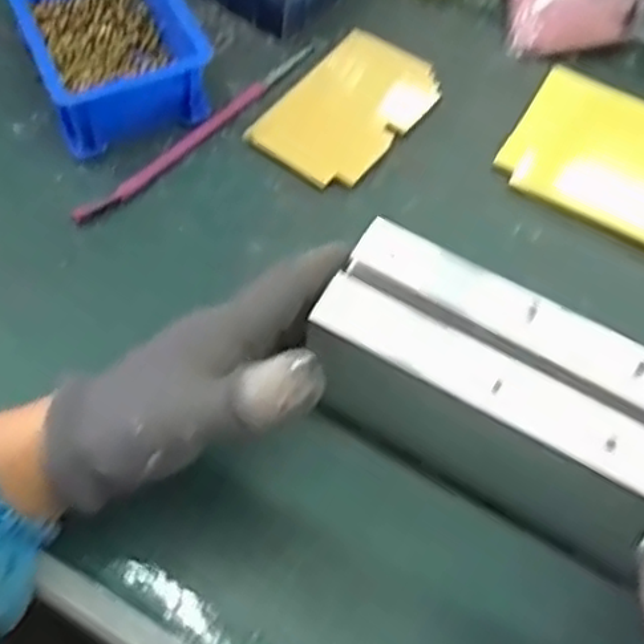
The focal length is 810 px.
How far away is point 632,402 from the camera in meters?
0.347

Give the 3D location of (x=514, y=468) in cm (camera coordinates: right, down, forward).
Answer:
(8.7, 6.6, 39.5)

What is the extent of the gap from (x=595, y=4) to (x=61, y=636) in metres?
0.531

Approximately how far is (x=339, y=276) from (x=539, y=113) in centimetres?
23.7

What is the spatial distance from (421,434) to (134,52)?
31.4 centimetres

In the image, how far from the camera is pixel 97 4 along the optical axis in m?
0.528

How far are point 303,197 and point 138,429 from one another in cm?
22.2

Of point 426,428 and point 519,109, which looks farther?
point 519,109

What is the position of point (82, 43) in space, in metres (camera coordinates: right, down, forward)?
(-0.161, -0.188, 0.517)

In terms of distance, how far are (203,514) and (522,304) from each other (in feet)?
0.559

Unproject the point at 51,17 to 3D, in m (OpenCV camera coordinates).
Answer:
(-0.185, -0.207, 0.520)

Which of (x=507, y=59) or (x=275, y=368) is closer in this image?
(x=275, y=368)

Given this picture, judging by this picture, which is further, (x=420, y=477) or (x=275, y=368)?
(x=420, y=477)

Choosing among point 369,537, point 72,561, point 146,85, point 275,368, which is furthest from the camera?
point 146,85

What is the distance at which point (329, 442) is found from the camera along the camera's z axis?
399 millimetres

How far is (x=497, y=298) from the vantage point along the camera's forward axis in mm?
361

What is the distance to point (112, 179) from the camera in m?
0.475

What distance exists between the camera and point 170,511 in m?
0.374

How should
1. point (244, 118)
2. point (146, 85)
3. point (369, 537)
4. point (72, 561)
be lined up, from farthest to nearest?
point (244, 118)
point (146, 85)
point (369, 537)
point (72, 561)

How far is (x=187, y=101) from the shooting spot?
48.3cm

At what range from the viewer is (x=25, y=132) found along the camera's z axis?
0.490m

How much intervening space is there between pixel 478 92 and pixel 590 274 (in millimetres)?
142

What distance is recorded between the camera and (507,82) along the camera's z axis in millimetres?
532
